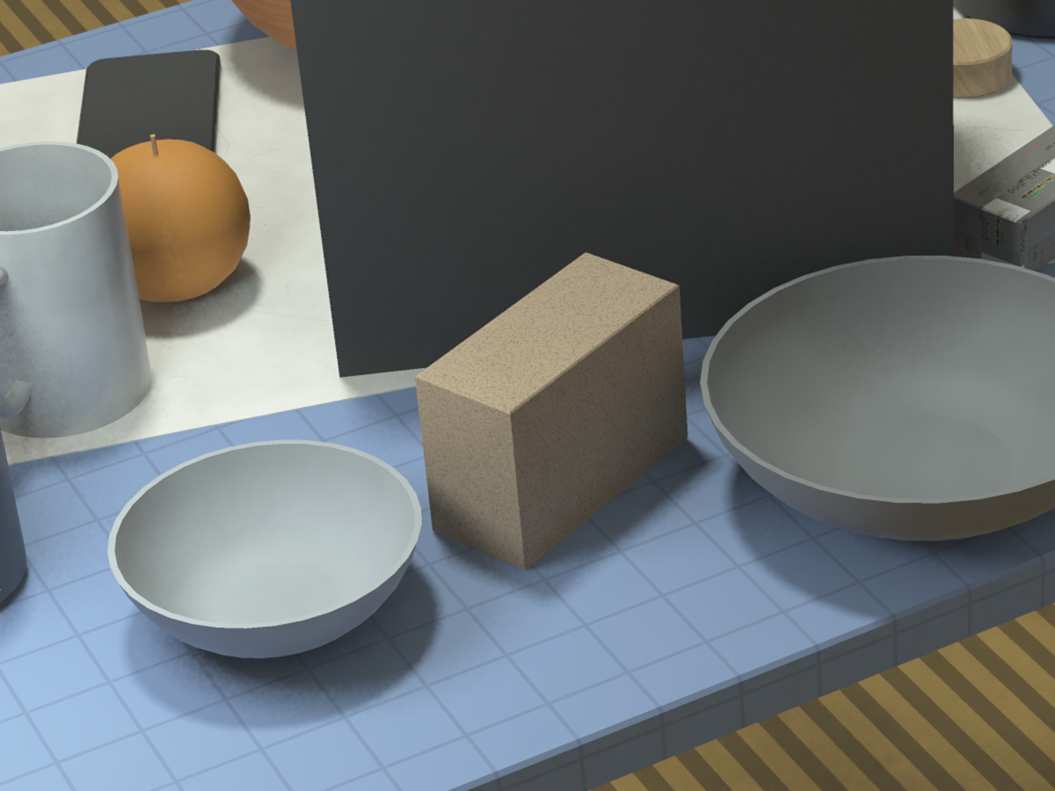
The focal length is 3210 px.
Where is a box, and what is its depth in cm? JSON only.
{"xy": [553, 409], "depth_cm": 138.9}
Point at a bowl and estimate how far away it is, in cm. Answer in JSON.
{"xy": [266, 546], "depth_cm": 143.0}
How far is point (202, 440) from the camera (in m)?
1.51
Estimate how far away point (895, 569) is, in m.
1.39
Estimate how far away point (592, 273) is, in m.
1.45
